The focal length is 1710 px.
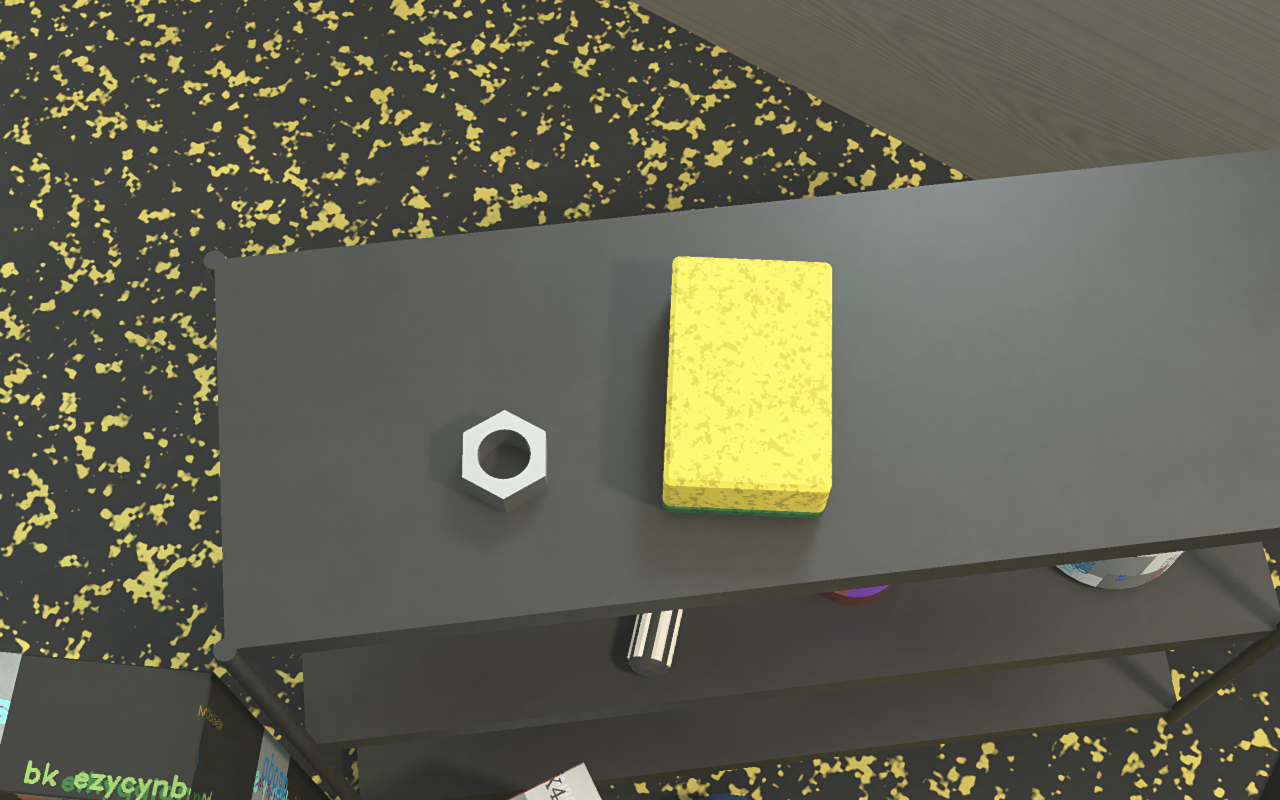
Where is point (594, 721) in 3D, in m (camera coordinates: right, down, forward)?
(-0.026, 0.187, 0.996)

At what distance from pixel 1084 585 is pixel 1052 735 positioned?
0.198 m

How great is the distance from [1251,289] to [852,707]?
0.388 m

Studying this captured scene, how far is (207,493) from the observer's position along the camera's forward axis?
42.05 inches

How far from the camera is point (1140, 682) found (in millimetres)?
1006

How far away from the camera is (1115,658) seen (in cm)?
101.2

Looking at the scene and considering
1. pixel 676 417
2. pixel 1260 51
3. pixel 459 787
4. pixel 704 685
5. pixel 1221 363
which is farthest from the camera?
pixel 459 787

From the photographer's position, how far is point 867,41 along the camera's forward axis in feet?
3.602

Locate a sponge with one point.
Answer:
(749, 388)

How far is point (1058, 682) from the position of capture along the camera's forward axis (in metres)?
1.006

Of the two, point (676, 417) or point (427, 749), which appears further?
point (427, 749)

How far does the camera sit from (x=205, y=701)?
68.9 cm

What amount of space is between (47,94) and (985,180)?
726mm

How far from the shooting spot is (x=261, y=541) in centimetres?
66.7

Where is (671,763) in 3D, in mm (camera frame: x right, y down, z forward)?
(18, 210, 986)

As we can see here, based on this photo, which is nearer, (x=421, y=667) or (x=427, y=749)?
(x=421, y=667)

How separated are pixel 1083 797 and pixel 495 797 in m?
0.342

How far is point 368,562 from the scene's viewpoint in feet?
2.179
